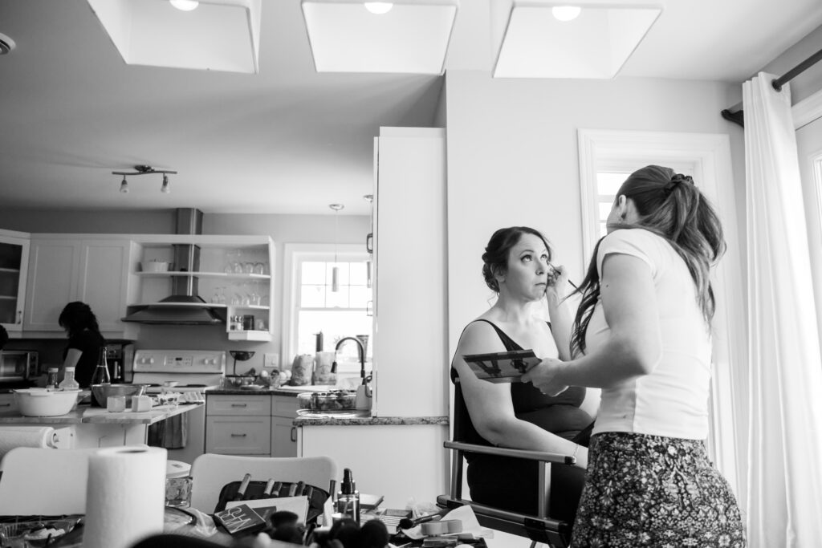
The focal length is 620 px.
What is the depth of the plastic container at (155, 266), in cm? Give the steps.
Opposite edges: (140, 266), (169, 266)
Actual size ≈ 28.7 cm
Size in the image = 169 - 140 = 29 px
Depth = focal length · actual size / size in the image = 620 · 28.7 / 29 = 613.6 cm
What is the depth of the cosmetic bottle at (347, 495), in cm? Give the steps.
Opposite edges: (348, 467), (348, 518)
Actual size ≈ 11.5 cm
Size in the image = 518 - 467 = 51 px
Depth = focal length · actual size / size in the image = 620 · 11.5 / 51 = 139.8 cm
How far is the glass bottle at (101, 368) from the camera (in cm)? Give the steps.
Opposite edges: (102, 347), (103, 384)
Actual size ≈ 22.3 cm
Size in the image = √((103 - 102)² + (384 - 347)²) = 37 px
Depth = focal length · actual size / size in the image = 620 · 22.3 / 37 = 373.7 cm
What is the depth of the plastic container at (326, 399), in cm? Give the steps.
Opposite edges: (298, 400), (355, 400)
Actual size ≈ 30.9 cm
Size in the image = 355 - 298 = 57 px
Depth = focal length · actual size / size in the image = 620 · 30.9 / 57 = 336.1 cm
